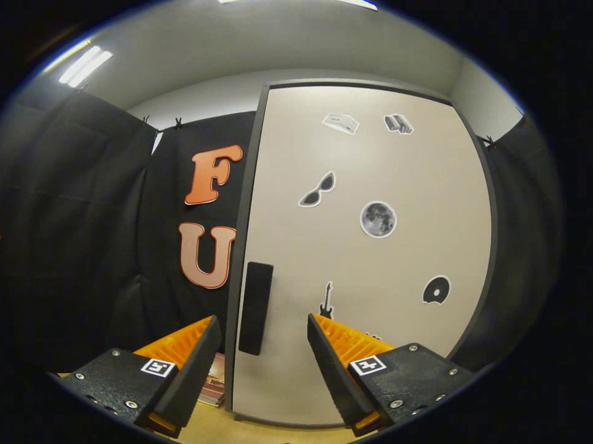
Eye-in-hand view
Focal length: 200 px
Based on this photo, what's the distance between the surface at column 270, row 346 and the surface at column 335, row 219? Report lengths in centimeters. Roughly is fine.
approx 22 centimeters
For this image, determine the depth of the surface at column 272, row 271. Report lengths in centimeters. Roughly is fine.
The camera is 23 centimeters from the surface at column 272, row 271.
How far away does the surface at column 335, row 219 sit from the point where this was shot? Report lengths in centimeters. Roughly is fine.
Its depth is about 24 centimeters.
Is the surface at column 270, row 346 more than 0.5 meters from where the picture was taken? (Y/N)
N
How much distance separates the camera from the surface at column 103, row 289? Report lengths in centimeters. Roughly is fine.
Close to 54 centimeters.
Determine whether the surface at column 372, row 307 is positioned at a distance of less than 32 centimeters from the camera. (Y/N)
Y
